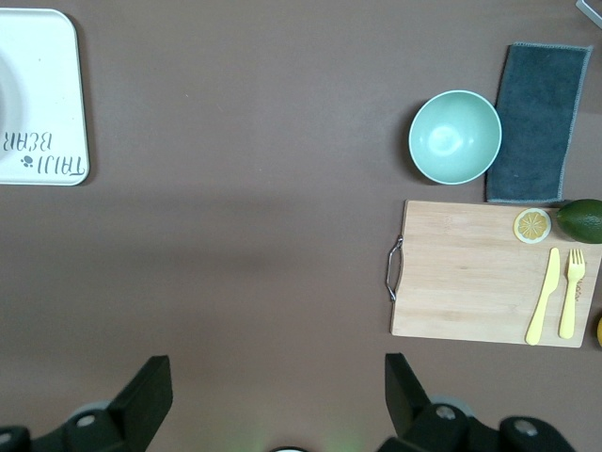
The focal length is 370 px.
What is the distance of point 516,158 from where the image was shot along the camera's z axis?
0.572 m

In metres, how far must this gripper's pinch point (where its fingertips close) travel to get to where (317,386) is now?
0.553

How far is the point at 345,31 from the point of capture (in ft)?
1.778

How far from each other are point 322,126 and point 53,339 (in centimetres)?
61.7

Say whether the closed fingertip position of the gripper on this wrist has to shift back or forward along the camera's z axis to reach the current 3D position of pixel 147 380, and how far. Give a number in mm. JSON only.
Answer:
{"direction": "back", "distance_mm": 37}

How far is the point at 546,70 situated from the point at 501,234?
256 mm

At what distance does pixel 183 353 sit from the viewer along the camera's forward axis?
0.660 m

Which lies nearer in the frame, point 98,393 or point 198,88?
point 198,88

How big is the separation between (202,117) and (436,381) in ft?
1.999

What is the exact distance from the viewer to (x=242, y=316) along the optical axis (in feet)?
2.103

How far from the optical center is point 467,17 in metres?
0.533

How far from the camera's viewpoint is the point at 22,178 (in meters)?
0.600

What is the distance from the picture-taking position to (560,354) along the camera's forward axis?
0.633 meters

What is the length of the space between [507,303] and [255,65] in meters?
0.566

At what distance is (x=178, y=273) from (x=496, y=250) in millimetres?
536

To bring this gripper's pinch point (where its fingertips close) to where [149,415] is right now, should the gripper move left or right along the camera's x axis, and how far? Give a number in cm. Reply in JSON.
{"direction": "left", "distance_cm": 4.3}

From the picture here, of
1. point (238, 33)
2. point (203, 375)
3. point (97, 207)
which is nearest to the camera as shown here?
point (238, 33)

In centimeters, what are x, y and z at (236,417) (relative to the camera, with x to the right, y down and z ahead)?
(-12.6, 36.0, 68.5)

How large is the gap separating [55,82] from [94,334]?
43.4cm

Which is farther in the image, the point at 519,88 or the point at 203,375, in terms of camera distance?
the point at 203,375

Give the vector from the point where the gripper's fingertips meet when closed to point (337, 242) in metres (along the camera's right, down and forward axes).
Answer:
(0.068, -0.035, 0.446)

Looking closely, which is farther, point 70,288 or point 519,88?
point 70,288

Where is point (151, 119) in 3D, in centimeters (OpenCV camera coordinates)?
(-24.1, -17.3, 57.7)

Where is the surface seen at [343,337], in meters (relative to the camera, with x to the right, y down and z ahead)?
(0.072, 0.194, 0.642)

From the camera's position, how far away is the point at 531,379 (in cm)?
64.4

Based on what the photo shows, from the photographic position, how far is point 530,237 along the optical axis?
0.587 metres

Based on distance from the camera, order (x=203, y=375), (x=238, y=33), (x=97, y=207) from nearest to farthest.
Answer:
(x=238, y=33) → (x=97, y=207) → (x=203, y=375)
